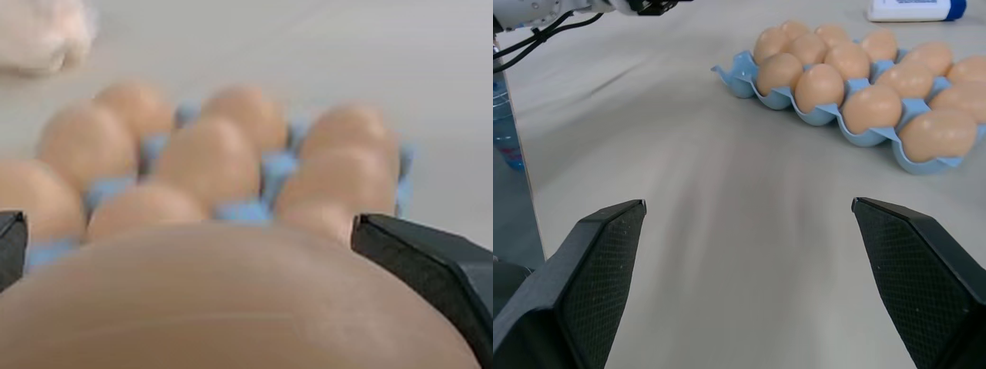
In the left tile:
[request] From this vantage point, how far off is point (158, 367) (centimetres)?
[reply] ~6.2 centimetres.
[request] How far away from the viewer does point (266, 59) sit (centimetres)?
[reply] ~50.6 centimetres.
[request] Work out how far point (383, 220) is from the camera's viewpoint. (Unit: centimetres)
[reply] ~10.2 centimetres.
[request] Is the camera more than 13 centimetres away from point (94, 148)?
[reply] Yes.
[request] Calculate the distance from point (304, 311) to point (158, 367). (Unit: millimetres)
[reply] ~14 millimetres.
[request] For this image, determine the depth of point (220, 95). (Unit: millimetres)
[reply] ~324 millimetres.
